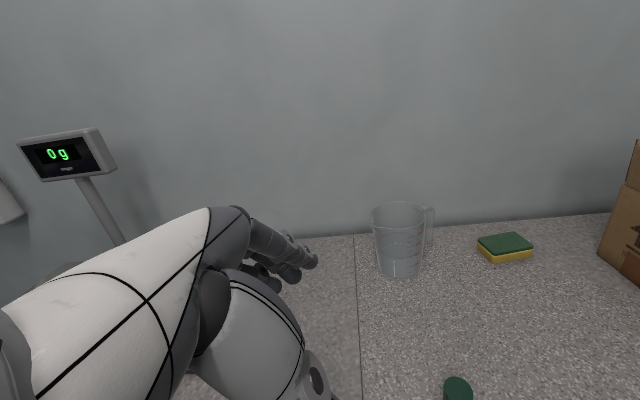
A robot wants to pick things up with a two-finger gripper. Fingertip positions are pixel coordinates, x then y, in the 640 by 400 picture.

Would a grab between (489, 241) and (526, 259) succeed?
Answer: Yes

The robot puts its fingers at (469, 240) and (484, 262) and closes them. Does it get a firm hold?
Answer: No

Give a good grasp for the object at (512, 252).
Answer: [[472, 245], [511, 263]]

